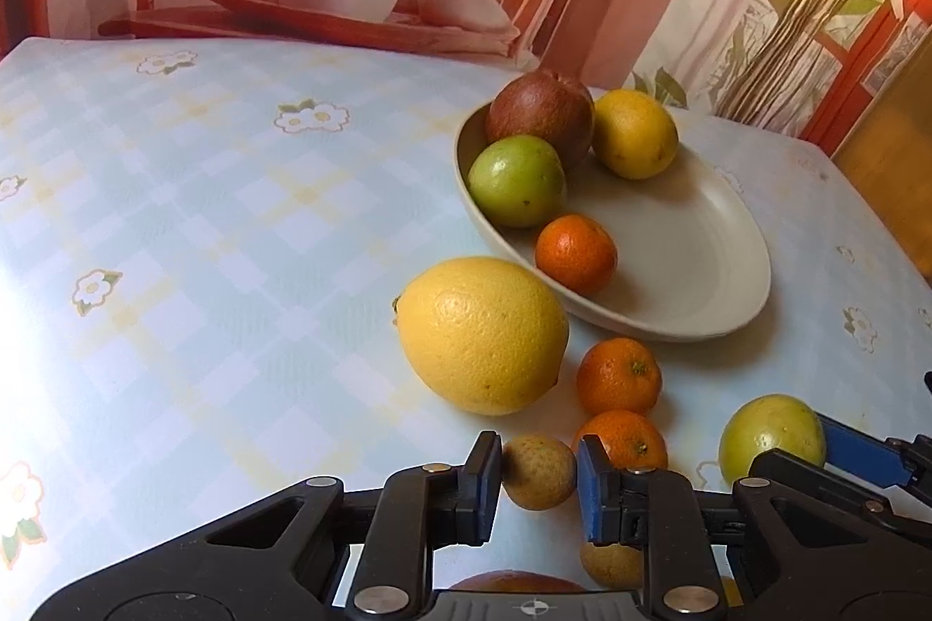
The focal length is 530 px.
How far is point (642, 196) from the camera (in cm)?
32.8
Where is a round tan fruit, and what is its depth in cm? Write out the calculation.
Location: (540, 471)
Opposite edges: (539, 435), (539, 511)
Apparent span = 511 - 435 = 76 px
Real span ~ 2.3 cm
Depth = focal length * real span / apparent span = 530 * 2.3 / 76 = 16.0 cm
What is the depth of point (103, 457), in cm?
13.4
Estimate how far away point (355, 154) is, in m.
0.268
